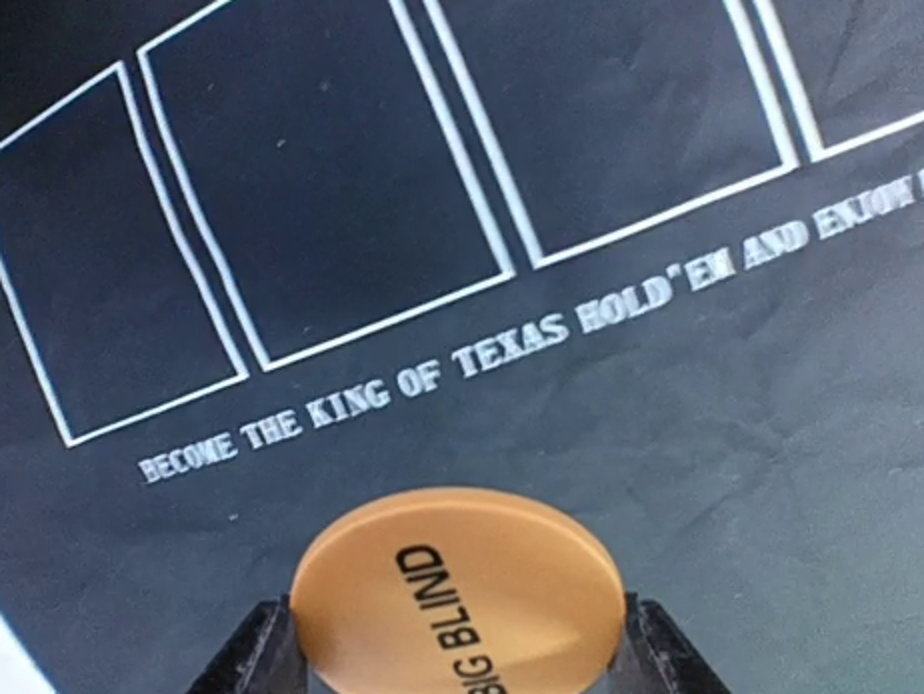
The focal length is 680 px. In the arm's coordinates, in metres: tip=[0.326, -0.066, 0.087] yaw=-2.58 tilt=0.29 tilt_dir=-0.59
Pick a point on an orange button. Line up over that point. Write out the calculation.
Orange button: pixel (455, 609)
Where the gripper would land: (458, 635)
Offset right in the image ≈ 0.000 m
Offset up in the image ≈ 0.009 m
Image right, in the arm's axes = (cos(yaw), sin(yaw)) = (cos(-2.58), sin(-2.58)) = (-0.846, -0.533)
Image up, in the arm's axes = (-sin(yaw), cos(yaw)) = (0.533, -0.846)
Move = offset right × image right + offset up × image up = 0.000 × (-0.846, -0.533) + 0.009 × (0.533, -0.846) = (0.005, -0.008) m
Target = tip + move = (0.326, -0.066) + (0.005, -0.008) = (0.331, -0.074) m
Distance to move = √(0.005² + (-0.008)²) = 0.009 m
Lined up already (within 0.02 m)? 0.009 < 0.02, so yes
